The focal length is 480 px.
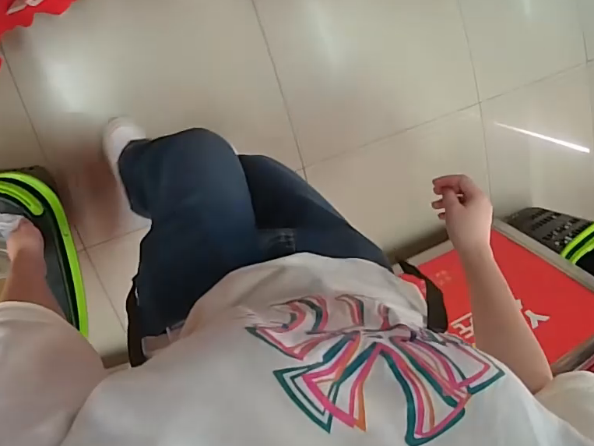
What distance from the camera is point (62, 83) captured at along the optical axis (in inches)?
38.86

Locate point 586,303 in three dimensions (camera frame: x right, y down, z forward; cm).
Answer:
(71.5, 19.6, 99.6)

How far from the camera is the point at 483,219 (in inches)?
22.22

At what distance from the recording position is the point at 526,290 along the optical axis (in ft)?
3.467

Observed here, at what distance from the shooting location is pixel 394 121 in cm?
133.6

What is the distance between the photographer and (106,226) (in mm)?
1150

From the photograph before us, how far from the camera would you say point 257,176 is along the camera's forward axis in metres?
0.692

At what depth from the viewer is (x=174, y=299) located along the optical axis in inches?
17.40

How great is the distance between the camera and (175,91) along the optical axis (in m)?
1.100

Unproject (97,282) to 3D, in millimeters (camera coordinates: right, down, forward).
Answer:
(-526, 165, 1195)

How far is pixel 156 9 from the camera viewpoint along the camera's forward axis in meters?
1.006
